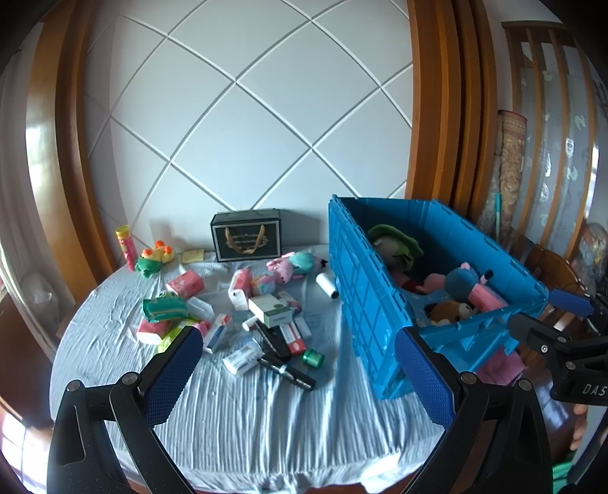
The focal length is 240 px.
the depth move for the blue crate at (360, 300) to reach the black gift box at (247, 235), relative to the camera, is farther
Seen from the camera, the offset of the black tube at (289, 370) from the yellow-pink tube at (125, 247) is 72.4 cm right, 30.3 cm down and 31.9 cm back.
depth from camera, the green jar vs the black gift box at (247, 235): closer
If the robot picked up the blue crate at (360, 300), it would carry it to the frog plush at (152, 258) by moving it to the left in the frame.
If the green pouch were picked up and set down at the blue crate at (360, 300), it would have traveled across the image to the right.
